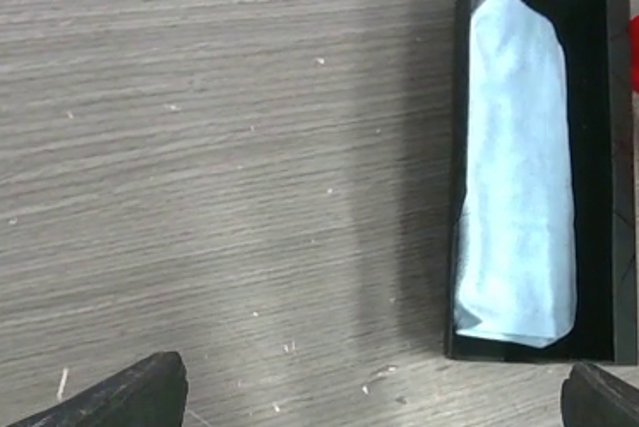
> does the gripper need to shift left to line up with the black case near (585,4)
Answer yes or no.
No
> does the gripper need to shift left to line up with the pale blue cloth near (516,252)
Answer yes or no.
No
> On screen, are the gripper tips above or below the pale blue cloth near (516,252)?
Below
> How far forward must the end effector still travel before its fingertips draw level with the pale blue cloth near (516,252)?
Approx. 10 cm
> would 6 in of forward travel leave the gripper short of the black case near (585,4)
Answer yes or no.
Yes
